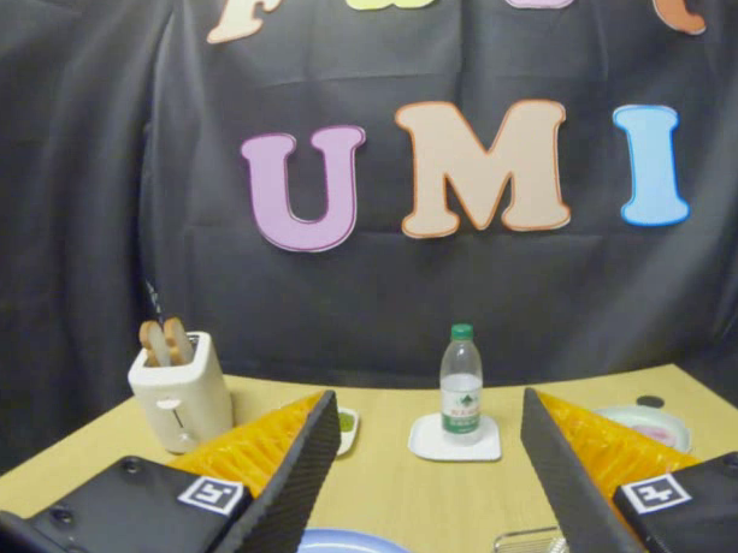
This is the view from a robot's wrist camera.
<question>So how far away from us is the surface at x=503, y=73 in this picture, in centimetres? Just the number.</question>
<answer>63.4</answer>
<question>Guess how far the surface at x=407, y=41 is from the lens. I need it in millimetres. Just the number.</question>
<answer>661</answer>
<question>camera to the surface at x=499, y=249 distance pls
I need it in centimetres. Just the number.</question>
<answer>71.6</answer>
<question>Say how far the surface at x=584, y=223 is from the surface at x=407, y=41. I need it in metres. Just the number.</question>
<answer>0.555</answer>
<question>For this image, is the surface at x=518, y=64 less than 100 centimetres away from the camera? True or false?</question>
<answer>True</answer>
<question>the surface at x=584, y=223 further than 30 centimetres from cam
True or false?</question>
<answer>True</answer>
